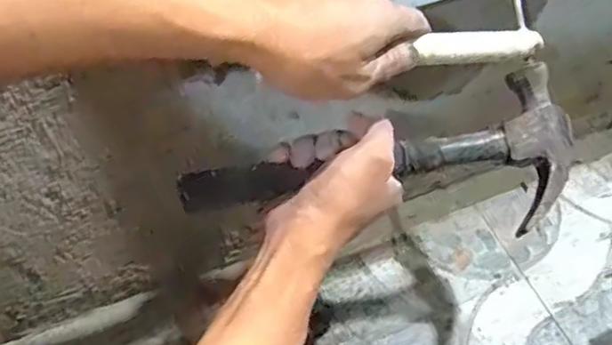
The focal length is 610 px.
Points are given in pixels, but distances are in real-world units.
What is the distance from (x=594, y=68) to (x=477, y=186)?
0.169 metres

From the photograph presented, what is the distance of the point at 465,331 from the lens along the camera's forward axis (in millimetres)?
574

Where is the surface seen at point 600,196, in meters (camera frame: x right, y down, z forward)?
(0.315, 0.025, 0.651)

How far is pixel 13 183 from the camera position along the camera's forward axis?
17.99 inches

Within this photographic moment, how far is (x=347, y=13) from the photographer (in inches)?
13.82

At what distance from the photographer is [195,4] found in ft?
1.003

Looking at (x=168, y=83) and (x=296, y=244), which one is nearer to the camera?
(x=296, y=244)

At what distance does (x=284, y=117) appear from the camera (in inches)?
20.05

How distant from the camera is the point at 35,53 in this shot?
291 millimetres

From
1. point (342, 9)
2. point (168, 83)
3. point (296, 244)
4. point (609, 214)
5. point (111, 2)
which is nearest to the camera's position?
point (111, 2)

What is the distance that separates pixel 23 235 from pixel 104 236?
0.212 feet

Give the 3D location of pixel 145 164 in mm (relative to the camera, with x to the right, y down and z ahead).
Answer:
(-129, -6, 488)

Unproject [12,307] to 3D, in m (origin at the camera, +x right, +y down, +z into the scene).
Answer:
(-0.267, 0.122, 0.553)

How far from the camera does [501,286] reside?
23.48 inches

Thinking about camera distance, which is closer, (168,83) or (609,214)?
(168,83)

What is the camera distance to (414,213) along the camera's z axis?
65.8 centimetres

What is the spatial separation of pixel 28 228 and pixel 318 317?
0.272 m

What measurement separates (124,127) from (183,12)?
175 mm

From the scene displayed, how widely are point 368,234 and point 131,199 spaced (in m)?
0.256

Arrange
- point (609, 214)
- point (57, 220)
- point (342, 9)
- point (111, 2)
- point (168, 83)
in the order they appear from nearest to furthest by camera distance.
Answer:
point (111, 2) → point (342, 9) → point (168, 83) → point (57, 220) → point (609, 214)

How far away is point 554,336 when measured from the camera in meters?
0.564

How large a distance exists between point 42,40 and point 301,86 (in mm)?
139
